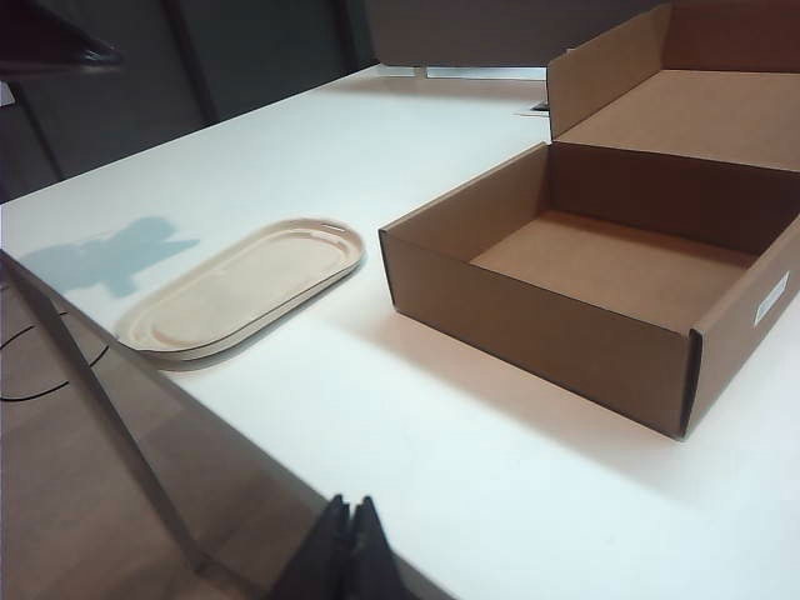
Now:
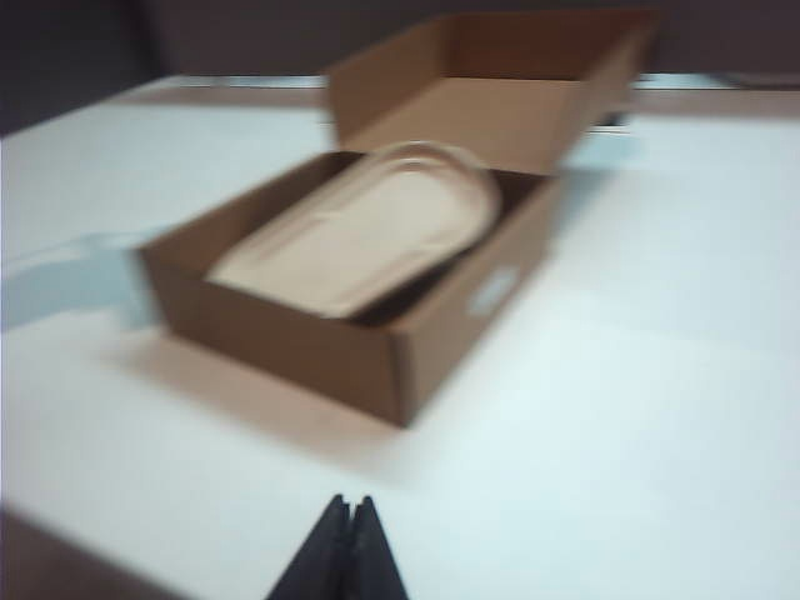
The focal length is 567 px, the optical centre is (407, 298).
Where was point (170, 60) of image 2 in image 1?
[373, 52]
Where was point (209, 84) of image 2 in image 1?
[405, 75]
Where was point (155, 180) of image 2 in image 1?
[359, 165]
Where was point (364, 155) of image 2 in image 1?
[579, 148]
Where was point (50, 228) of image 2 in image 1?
[270, 203]
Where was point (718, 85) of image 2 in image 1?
out of view
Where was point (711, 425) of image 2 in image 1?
out of view
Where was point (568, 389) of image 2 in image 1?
out of view
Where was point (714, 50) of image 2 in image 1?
out of view
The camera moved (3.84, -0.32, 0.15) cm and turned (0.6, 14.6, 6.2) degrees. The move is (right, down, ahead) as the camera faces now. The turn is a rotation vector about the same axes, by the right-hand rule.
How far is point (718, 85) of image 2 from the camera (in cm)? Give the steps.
Match in image 1: out of view, so can't triangulate
Estimated depth ≈ 67.7 cm
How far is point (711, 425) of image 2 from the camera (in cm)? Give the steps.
Match in image 1: out of view, so can't triangulate
Estimated depth ≈ 27.3 cm
